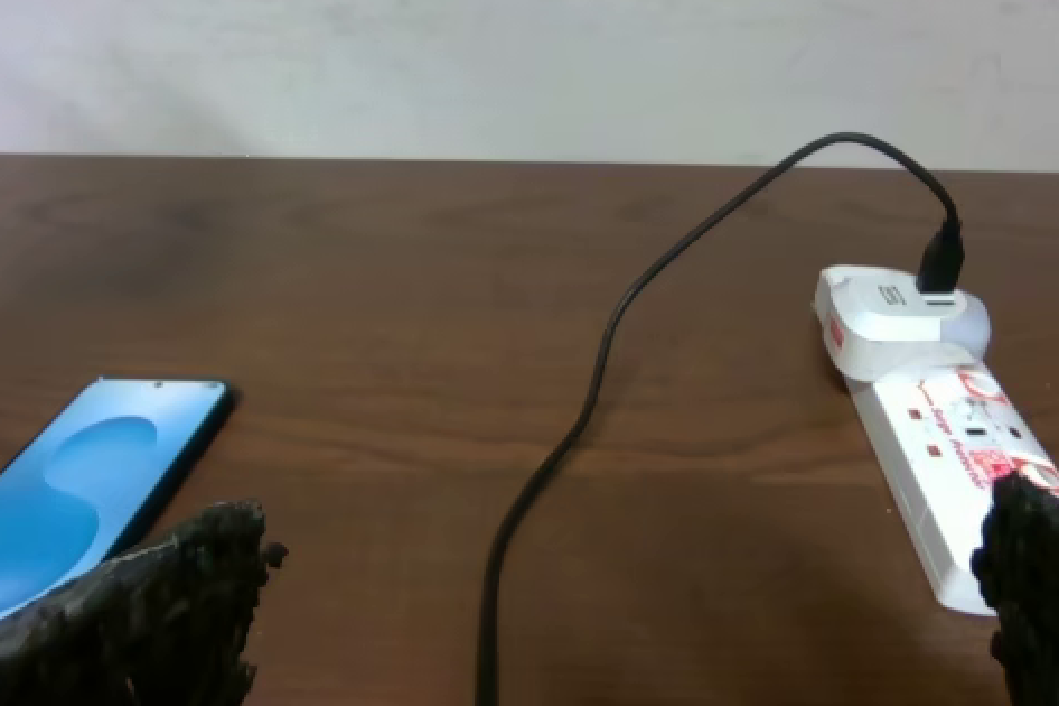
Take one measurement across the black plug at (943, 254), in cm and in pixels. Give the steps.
True span ≈ 3.5 cm
Edge pixels: (934, 293), (952, 221)
Apparent span = √((952 − 934)² + (293 − 221)²) = 74 px
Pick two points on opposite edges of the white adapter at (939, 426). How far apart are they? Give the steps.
True span ≈ 6.5 cm
Edge pixels: (878, 454), (1005, 398)
Apparent span = √((1005 − 878)² + (454 − 398)²) = 139 px
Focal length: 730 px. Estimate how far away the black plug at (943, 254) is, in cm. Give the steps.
Distance from the camera = focal length × true span ÷ apparent span = 730 × 3.5 ÷ 74 = 34.5 cm
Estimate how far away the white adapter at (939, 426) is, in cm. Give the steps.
Distance from the camera = focal length × true span ÷ apparent span = 730 × 6.5 ÷ 139 = 34.1 cm
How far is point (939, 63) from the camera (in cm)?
55.4
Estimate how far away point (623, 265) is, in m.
0.47
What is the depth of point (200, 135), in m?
0.60
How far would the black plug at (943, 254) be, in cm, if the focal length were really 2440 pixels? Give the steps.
Distance from the camera = focal length × true span ÷ apparent span = 2440 × 3.5 ÷ 74 = 115.4 cm
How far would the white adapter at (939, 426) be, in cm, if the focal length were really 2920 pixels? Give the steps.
Distance from the camera = focal length × true span ÷ apparent span = 2920 × 6.5 ÷ 139 = 136.5 cm
